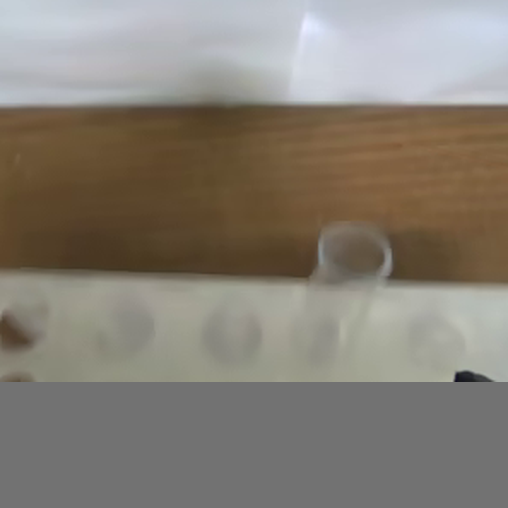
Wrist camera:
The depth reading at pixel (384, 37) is 0.285 m.
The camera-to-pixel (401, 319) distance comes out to 0.162 m.
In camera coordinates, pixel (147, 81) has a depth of 0.303 m.
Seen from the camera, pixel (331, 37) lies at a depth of 0.283 m.
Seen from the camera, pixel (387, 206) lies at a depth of 0.290 m.
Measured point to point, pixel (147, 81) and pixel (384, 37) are 0.122 m apart.
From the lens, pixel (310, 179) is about 0.296 m away.
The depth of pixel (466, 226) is 0.286 m.
